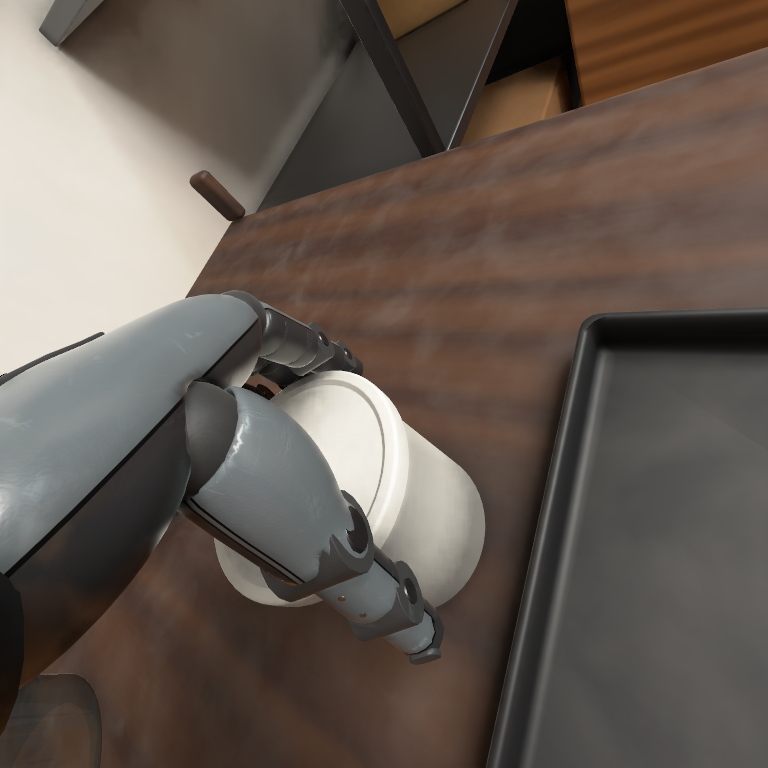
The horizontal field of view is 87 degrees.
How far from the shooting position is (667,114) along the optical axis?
279mm

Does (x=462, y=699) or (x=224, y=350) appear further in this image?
(x=462, y=699)

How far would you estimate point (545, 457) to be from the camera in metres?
0.213

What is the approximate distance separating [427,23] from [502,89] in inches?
11.60

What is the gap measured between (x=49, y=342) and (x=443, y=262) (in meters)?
0.706

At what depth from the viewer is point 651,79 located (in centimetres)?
92.4

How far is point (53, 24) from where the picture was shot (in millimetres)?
624

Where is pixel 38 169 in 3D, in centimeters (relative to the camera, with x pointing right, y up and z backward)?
(-55.9, 34.7, -65.5)

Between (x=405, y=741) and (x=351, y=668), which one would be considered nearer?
(x=405, y=741)

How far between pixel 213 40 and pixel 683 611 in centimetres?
118.1

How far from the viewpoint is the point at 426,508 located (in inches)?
6.37

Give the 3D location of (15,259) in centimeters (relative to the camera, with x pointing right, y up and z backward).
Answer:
(-58.3, 19.7, -64.1)

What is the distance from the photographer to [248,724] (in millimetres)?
230

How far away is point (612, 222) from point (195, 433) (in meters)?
0.282

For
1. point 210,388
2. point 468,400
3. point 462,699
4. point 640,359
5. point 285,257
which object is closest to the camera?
point 210,388

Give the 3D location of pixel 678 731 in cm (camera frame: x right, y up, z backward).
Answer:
(10.2, -12.0, -14.0)

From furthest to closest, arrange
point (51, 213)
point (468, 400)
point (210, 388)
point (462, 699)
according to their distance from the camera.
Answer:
point (51, 213), point (468, 400), point (462, 699), point (210, 388)

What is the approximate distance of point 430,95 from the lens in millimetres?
773

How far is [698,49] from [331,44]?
0.879 meters

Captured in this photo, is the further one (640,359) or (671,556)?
(640,359)

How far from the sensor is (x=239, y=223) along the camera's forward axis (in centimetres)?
62.0

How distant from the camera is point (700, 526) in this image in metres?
0.163

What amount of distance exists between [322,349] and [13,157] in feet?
2.609
